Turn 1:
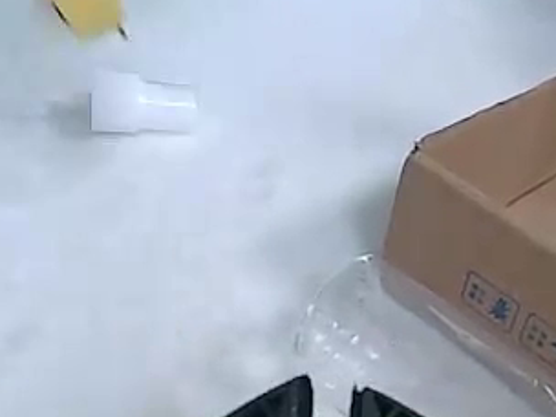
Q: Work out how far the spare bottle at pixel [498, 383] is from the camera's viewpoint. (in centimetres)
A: Roughly 24.2 centimeters from the viewpoint.
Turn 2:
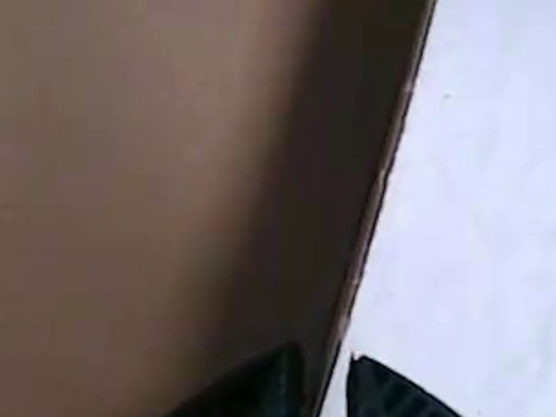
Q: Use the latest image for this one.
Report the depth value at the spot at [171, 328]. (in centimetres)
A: I'd say 15.9 centimeters.
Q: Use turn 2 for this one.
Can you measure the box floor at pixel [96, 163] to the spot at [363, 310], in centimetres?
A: Approximately 6.0 centimeters.
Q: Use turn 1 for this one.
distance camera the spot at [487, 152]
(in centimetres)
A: It's 27.4 centimeters away.
